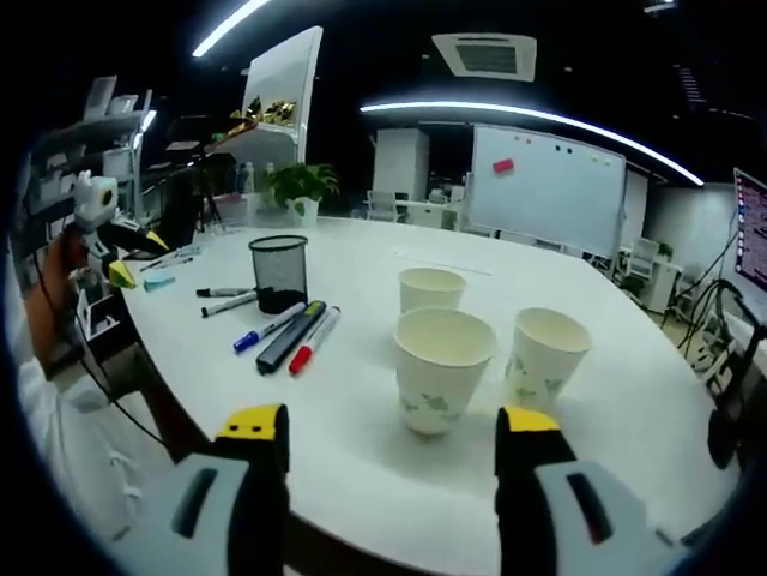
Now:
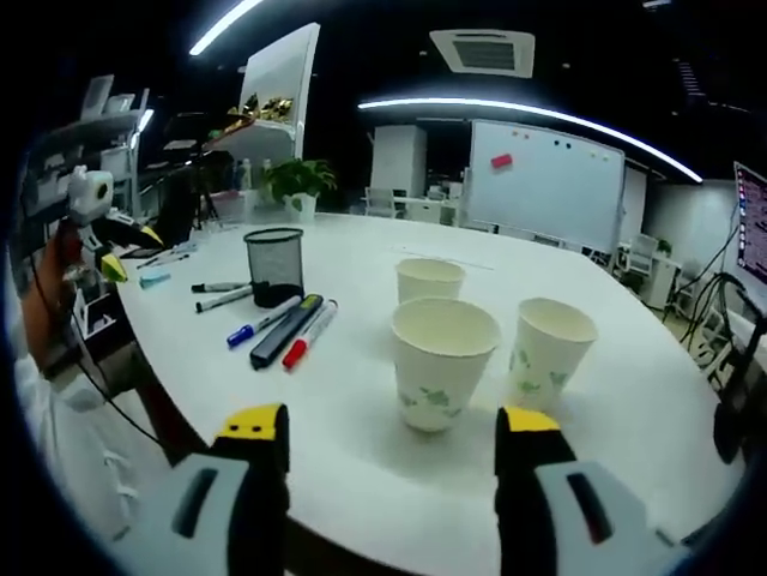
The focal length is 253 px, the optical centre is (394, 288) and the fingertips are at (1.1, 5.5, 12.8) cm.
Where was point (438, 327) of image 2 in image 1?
[438, 336]
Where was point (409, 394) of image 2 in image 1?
[410, 399]
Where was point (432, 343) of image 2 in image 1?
[432, 353]
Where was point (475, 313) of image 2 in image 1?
[474, 324]
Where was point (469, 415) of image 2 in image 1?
[467, 420]
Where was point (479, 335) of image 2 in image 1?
[477, 345]
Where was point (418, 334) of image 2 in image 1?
[420, 343]
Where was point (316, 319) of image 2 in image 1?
[320, 326]
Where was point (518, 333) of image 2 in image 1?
[514, 341]
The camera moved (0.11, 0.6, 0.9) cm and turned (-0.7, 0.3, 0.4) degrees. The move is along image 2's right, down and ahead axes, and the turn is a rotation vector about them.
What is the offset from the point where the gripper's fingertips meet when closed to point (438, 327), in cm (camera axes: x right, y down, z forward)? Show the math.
Same point in image 1: (438, 336)
Lens distortion: small
Without the rotation = (438, 336) rotated by (0.7, -0.3, -0.4) degrees = (437, 332)
Disparity in y = 332 - 327 = 5 px, too small to triangulate
Depth by eye ≈ 18.9 cm
Right of the camera = (x - centre x) · depth / focal length = (438 - 394) · 18.9 / 253 = 3.3 cm
Down from the camera = (y - centre y) · depth / focal length = (327 - 288) · 18.9 / 253 = 2.9 cm
Offset = (right, down, depth) - fingertips = (3.3, 2.9, 18.9) - (1.1, 5.5, 12.8) = (2.2, -2.6, 6.1) cm
Between the fingers? no
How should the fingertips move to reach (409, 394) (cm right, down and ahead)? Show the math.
Same point in image 1: (410, 399)
Lens distortion: small
Without the rotation = (410, 399) rotated by (0.7, -0.3, -0.4) degrees = (409, 395)
Disparity in y = 395 - 394 = 1 px, too small to triangulate
Depth by eye ≈ 15.3 cm
Right of the camera ≈ 1.0 cm
Down from the camera ≈ 6.8 cm
Offset = (right, down, depth) - fingertips = (1.0, 6.8, 15.3) - (1.1, 5.5, 12.8) = (-0.1, 1.3, 2.5) cm
Between the fingers? no
